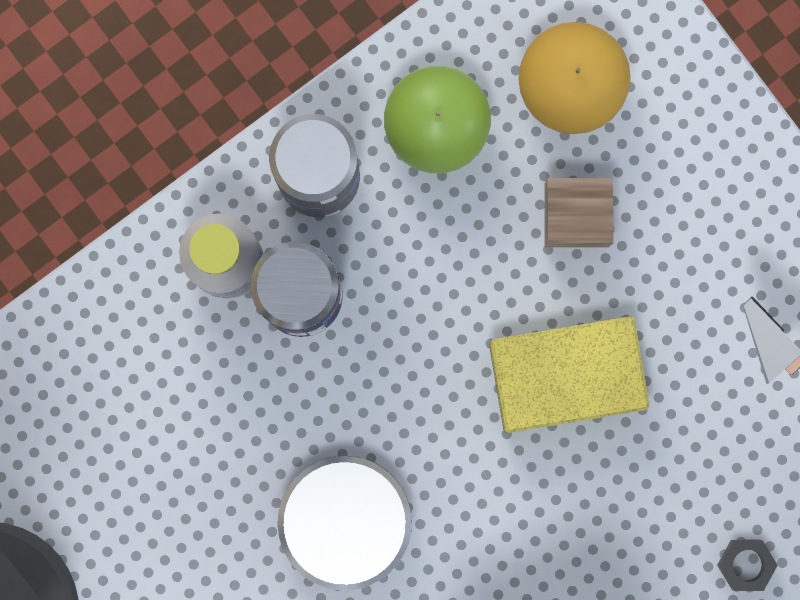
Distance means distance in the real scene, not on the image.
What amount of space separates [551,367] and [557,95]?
0.172 m

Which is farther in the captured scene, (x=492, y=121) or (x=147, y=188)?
(x=147, y=188)

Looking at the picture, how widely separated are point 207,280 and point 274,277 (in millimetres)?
53

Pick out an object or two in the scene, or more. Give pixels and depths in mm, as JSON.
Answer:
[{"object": "can", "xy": [344, 522], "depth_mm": 1805}]

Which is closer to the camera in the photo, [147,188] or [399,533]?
[399,533]

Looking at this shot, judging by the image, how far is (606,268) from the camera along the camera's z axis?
184.8 cm

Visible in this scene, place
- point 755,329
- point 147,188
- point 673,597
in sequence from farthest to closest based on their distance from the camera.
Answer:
point 147,188, point 673,597, point 755,329

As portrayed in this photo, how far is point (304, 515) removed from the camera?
180.5 cm

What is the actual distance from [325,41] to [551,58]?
2.772ft

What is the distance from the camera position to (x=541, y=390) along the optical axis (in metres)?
1.806

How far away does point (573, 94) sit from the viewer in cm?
178.9

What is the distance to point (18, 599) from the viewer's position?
163.5cm

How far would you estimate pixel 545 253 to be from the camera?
184.8 centimetres

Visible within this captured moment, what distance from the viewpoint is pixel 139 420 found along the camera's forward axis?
6.047 ft

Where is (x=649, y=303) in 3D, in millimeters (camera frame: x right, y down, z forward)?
(161, 2, 1847)

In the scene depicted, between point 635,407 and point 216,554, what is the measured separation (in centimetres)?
28.6

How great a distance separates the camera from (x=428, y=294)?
1847 mm

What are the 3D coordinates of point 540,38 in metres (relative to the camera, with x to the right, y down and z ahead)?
(0.089, -0.165, 1.807)
